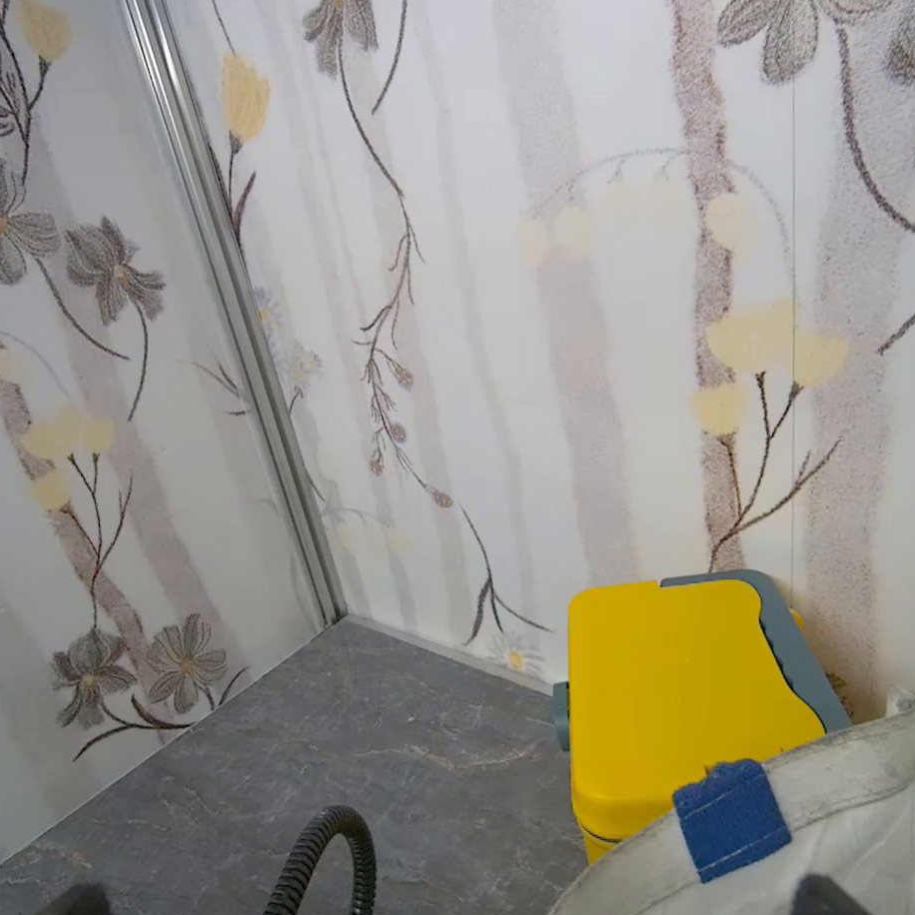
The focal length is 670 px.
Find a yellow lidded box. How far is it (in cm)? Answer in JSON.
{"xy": [677, 708], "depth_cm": 41.7}
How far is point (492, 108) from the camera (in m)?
0.52
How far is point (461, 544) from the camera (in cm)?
74.9
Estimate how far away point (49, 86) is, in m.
0.65
